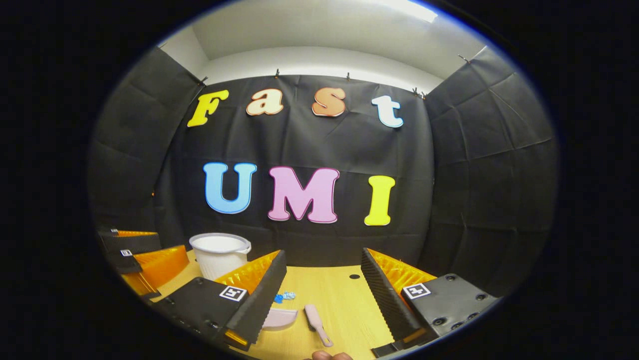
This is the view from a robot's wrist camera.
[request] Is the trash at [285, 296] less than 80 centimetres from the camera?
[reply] Yes.
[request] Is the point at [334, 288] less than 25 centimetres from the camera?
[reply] No.
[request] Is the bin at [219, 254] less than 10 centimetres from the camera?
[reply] No.
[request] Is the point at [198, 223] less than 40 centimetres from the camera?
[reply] No.
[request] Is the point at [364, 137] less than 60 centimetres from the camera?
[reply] No.
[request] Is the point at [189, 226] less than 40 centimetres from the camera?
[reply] No.
